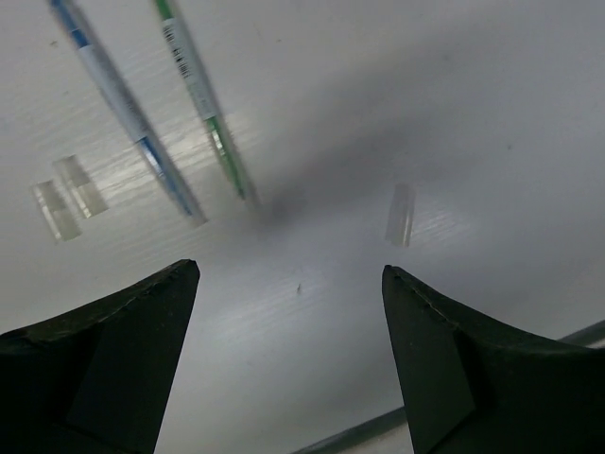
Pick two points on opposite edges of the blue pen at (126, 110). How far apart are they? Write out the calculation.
Real size: about 1.2 cm
Endpoints: (117, 116), (137, 104)
Size in the image = sqrt((137 - 117)^2 + (116 - 104)^2) = 23 px
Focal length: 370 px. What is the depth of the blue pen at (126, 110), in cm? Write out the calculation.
Depth = focal length * real size / size in the image = 370 * 1.2 / 23 = 19.3 cm
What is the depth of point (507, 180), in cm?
21.3
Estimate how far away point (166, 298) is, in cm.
12.0
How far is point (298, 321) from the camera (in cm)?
22.6
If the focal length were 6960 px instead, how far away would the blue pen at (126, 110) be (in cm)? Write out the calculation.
Depth = focal length * real size / size in the image = 6960 * 1.2 / 23 = 363.1 cm
